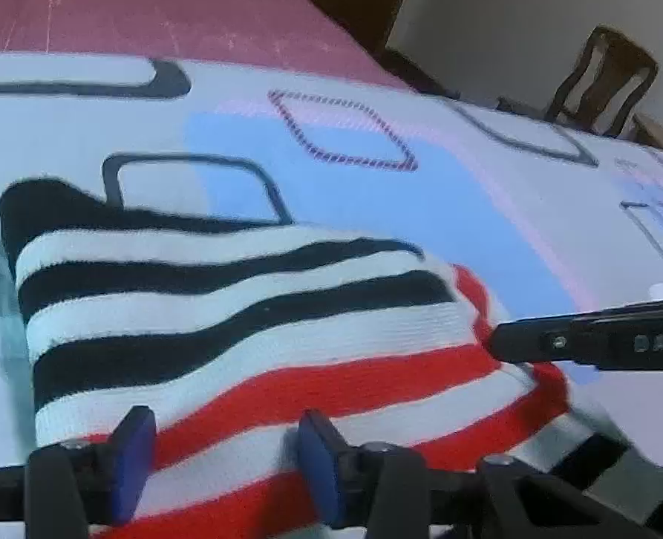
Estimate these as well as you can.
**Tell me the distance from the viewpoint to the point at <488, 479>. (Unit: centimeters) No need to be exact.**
about 9 cm

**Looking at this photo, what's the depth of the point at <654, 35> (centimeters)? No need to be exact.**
about 189 cm

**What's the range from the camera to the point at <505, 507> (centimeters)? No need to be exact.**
about 8 cm

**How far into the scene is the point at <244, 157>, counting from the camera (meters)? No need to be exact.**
about 0.35 m

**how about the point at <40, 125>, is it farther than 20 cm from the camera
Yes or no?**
yes

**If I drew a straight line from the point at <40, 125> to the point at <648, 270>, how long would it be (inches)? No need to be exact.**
about 20 in

